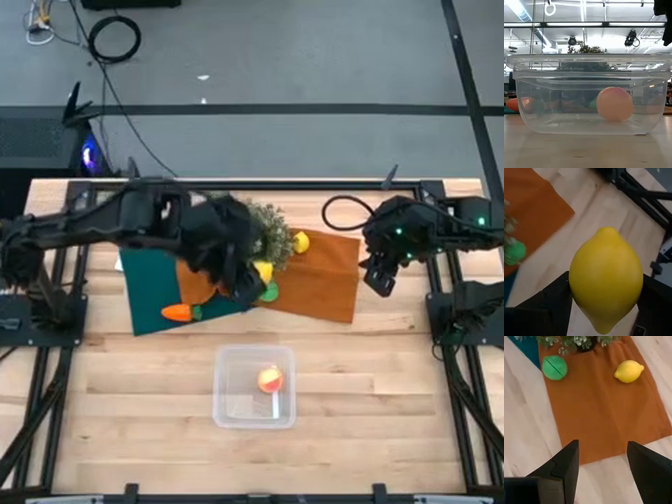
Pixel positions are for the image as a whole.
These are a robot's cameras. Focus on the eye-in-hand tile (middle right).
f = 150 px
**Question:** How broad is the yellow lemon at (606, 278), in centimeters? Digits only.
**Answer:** 4.5

